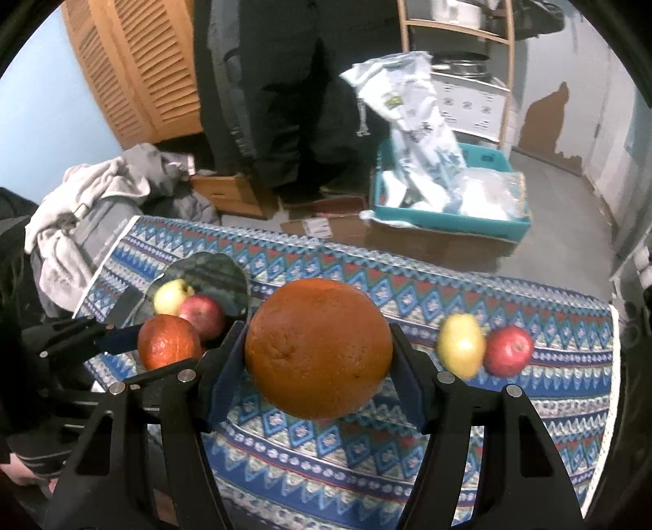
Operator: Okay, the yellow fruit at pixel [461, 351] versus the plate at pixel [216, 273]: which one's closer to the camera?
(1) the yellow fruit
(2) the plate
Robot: 1
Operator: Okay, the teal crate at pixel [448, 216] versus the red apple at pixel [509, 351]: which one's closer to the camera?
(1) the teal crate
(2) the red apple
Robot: 2
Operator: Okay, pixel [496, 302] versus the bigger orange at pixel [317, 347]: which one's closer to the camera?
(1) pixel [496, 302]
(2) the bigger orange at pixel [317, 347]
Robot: 2
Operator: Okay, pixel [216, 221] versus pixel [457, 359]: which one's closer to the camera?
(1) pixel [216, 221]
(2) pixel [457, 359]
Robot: 2
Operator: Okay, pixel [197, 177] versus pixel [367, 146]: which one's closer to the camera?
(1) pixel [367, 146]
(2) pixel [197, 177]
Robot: 1
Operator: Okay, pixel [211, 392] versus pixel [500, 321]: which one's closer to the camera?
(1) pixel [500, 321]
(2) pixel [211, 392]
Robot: 2
